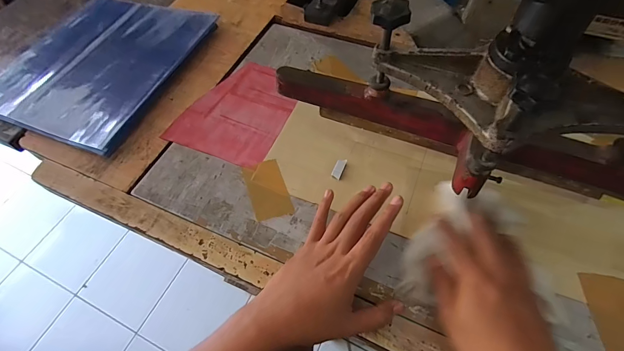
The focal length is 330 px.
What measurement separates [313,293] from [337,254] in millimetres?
45

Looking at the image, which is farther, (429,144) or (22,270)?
(22,270)

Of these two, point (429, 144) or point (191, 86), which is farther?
point (191, 86)

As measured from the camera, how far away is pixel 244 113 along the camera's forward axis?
0.49 m

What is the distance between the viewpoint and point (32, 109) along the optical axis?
0.50m

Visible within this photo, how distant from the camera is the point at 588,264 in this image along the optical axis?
13.99 inches

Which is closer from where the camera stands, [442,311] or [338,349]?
[442,311]

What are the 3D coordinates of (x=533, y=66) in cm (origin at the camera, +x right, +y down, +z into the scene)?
(17.5, -8.6, 25.8)

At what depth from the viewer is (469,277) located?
30.2 cm

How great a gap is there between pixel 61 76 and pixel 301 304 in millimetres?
546

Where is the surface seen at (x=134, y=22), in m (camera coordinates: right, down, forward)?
(-0.333, -0.288, 0.613)

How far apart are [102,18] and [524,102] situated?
71.3 centimetres

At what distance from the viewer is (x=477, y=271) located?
0.30 meters

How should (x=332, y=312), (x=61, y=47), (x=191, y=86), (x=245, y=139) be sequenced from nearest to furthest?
(x=332, y=312) → (x=245, y=139) → (x=191, y=86) → (x=61, y=47)

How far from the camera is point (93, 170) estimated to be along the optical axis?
1.467 feet

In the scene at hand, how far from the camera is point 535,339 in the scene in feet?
0.84

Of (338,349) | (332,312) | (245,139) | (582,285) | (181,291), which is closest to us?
(332,312)

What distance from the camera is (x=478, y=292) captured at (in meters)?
0.29

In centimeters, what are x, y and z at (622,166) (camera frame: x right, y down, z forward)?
(29.9, -0.9, 31.4)

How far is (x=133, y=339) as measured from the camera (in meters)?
1.17

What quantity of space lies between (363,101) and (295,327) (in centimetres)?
24.6

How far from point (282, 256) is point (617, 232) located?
1.263 ft

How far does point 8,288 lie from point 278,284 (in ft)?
5.21
